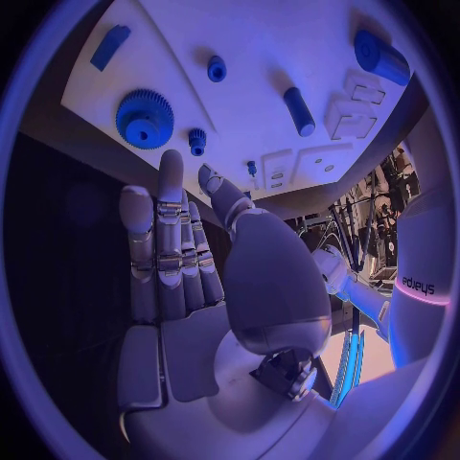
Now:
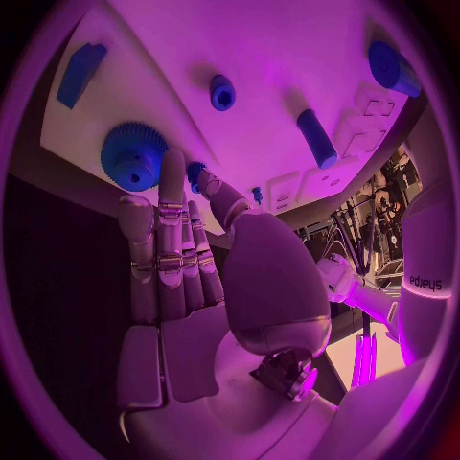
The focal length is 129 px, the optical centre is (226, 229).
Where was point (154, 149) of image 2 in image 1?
[162, 113]
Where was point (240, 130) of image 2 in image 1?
[233, 102]
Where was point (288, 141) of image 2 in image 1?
[278, 116]
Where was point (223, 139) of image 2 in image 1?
[219, 109]
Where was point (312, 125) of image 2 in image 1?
[296, 100]
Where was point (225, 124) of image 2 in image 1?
[221, 95]
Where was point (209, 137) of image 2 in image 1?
[207, 106]
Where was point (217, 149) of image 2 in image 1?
[214, 117]
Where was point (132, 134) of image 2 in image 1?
[145, 98]
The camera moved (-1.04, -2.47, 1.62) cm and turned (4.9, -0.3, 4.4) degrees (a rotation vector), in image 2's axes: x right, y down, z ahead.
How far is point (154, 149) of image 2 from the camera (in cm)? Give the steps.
Match in image 1: (162, 113)
Lens distortion: too large to triangulate
Depth by eye ≈ 8.2 cm
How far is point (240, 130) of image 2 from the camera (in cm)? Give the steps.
Match in image 1: (233, 102)
Lens distortion: too large to triangulate
Depth by eye ≈ 9.0 cm
